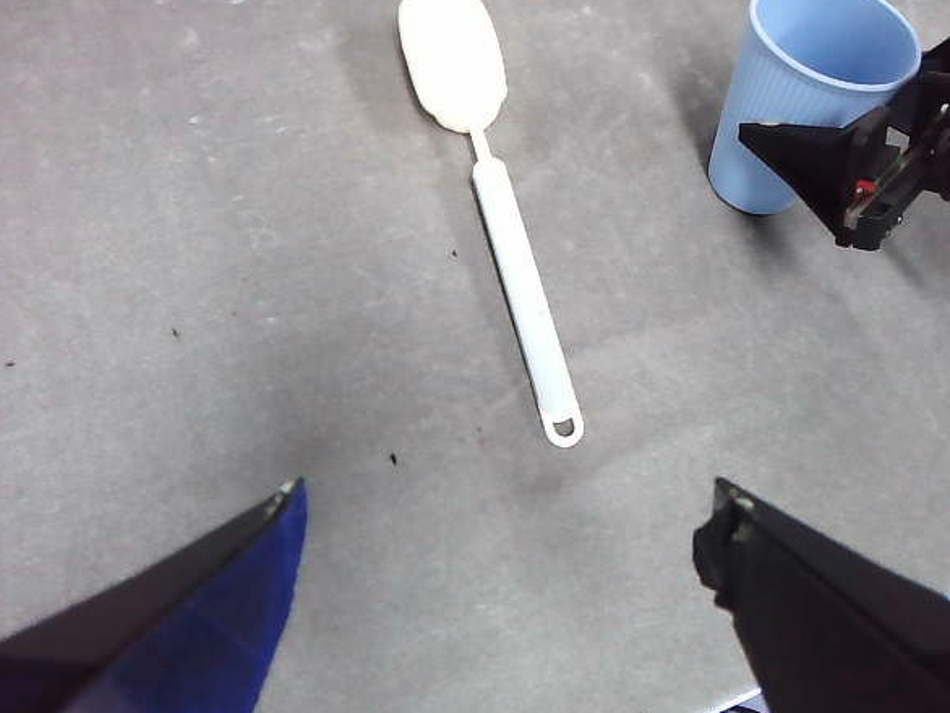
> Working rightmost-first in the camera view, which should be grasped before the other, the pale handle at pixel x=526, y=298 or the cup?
The cup
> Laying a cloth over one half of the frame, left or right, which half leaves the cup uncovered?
Left
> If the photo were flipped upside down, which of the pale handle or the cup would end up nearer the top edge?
The pale handle
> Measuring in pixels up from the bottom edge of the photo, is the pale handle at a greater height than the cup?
No
